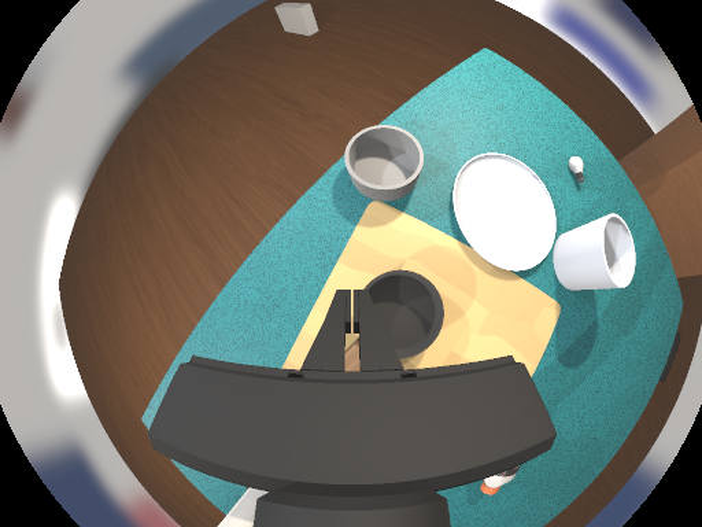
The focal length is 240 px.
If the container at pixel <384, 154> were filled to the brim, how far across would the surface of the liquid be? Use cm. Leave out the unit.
8
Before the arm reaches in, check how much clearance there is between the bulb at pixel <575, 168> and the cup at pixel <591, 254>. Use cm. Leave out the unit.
9
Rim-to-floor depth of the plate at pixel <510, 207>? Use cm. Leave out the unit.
1
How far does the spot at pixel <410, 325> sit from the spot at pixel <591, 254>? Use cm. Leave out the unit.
24
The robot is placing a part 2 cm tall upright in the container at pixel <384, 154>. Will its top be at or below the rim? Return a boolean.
True
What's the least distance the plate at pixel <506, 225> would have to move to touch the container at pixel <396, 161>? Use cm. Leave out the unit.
5
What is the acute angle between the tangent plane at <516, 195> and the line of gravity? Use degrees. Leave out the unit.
90
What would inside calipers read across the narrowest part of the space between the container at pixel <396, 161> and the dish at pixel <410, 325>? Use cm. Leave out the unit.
9
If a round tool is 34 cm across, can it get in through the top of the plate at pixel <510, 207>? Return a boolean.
False
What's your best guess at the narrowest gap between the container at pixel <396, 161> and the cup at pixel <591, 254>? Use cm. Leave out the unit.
22
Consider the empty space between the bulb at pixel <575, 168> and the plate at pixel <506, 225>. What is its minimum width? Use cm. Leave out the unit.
9
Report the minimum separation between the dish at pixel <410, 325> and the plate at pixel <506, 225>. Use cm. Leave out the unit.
7
